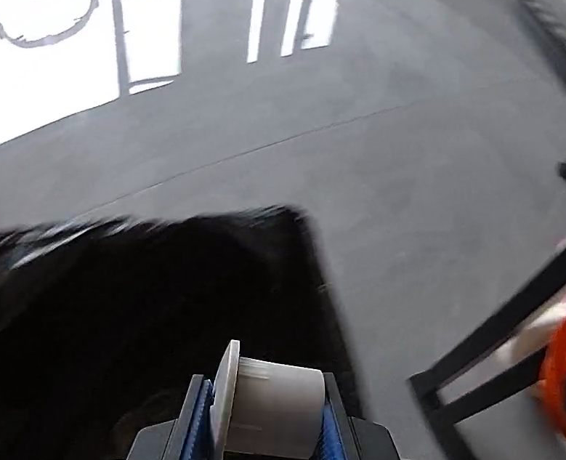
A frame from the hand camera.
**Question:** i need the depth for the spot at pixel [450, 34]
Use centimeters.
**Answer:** 118.7

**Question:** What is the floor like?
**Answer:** The floor is smooth, grey and shiny, with bright light reflecting off it.

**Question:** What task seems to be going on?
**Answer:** The gripper seems to be dropping a white object into a bin lined with a black bag.

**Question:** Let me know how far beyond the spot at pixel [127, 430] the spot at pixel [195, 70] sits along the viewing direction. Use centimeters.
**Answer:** 49.1

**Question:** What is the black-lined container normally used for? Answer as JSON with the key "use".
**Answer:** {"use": "holding trash"}

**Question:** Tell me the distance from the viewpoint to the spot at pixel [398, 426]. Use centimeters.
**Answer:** 49.4

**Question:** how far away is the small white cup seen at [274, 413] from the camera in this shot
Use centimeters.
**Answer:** 9.8

